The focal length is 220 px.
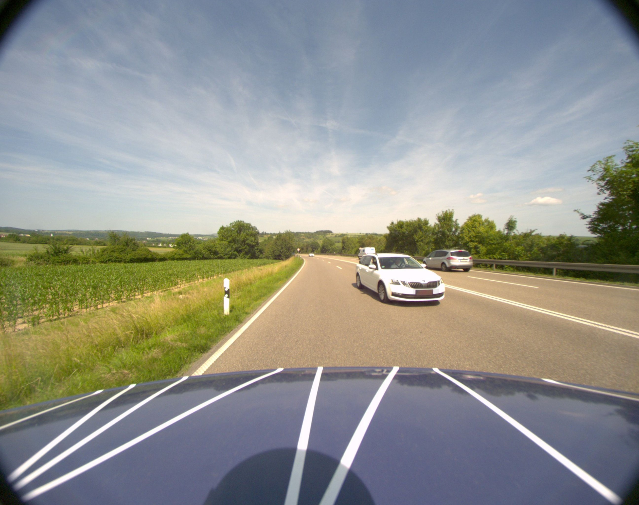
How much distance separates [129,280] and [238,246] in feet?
151

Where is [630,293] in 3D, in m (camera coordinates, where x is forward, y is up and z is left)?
(8.31, -1.43, -11.46)

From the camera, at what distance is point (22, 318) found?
8.15 meters

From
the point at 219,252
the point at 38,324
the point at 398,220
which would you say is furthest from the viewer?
the point at 219,252

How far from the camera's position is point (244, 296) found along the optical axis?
348 inches

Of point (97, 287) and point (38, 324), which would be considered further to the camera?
point (97, 287)

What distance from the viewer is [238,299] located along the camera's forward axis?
7.97m

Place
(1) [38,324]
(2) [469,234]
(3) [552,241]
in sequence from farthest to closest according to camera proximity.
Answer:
(2) [469,234], (3) [552,241], (1) [38,324]

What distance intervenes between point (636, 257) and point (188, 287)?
78.0ft

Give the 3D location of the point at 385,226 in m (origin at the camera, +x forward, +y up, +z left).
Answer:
(44.19, 5.57, -12.74)

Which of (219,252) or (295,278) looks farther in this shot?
(219,252)

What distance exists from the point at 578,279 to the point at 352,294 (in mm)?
13863

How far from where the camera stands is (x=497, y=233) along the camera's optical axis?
20.3 m

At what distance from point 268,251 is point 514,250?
66905 millimetres

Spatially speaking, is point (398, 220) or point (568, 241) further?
point (398, 220)

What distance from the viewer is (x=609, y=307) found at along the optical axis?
6.30m

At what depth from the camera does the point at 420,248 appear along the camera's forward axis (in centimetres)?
3334

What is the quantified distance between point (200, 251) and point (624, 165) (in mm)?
57243

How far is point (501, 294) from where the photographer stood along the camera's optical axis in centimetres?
830

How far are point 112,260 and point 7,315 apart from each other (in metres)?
31.3

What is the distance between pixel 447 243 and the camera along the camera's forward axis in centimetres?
2661

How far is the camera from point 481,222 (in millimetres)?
24015

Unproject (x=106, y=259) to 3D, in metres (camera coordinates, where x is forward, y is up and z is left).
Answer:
(33.24, -0.71, 31.69)
